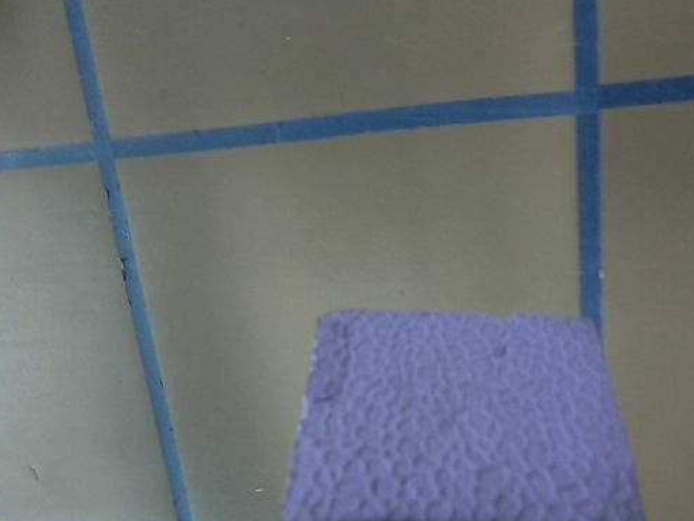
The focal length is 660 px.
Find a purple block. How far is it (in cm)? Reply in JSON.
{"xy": [466, 513], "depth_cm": 9.9}
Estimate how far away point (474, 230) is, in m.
0.306
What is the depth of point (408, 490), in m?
0.102
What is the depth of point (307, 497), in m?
0.102
